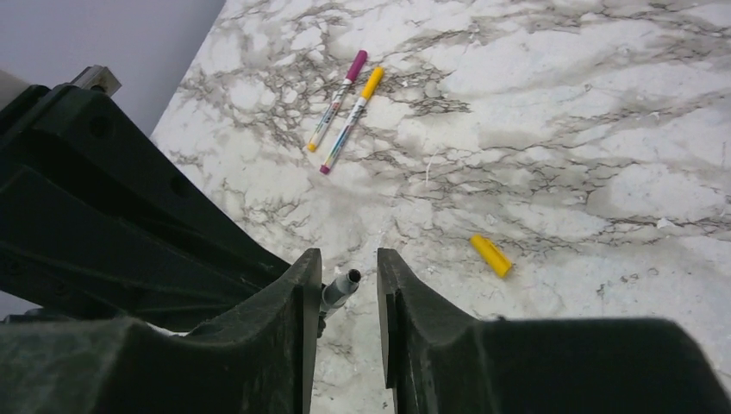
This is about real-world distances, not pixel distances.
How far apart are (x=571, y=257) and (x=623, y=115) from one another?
12.8cm

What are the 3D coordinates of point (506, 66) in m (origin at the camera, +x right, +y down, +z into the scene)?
(0.138, -0.143, 0.373)

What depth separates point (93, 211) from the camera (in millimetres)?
118

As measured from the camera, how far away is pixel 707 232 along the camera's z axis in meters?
0.256

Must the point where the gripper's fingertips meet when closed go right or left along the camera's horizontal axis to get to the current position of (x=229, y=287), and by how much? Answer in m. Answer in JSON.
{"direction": "left", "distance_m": 0.046}

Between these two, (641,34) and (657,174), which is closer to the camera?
(657,174)

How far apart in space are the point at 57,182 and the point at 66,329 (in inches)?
4.53

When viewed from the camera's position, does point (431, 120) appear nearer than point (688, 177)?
No

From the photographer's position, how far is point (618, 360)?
0.032 meters

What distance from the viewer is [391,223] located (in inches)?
14.70

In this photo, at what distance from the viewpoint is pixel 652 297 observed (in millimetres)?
258

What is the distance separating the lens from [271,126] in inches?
20.08

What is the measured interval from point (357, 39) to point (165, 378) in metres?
0.512

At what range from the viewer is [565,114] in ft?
1.081

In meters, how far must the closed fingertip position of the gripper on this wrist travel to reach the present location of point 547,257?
0.212

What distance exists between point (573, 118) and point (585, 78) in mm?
41

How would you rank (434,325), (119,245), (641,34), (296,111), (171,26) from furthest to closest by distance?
(171,26)
(296,111)
(641,34)
(119,245)
(434,325)

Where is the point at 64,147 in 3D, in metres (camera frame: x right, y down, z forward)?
(-0.093, -0.019, 0.113)

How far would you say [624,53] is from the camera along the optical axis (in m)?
0.323

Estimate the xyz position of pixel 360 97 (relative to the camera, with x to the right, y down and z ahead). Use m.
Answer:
(-0.009, -0.132, 0.440)

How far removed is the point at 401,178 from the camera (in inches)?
15.20

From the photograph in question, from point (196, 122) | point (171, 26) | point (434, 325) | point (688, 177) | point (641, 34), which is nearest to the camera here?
point (434, 325)

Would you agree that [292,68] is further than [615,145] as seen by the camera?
Yes

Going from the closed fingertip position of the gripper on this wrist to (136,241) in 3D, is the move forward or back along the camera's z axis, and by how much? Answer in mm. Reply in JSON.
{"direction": "back", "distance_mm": 22}

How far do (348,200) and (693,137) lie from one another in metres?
0.299

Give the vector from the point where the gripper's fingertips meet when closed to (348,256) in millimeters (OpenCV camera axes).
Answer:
(-13, 30, 234)
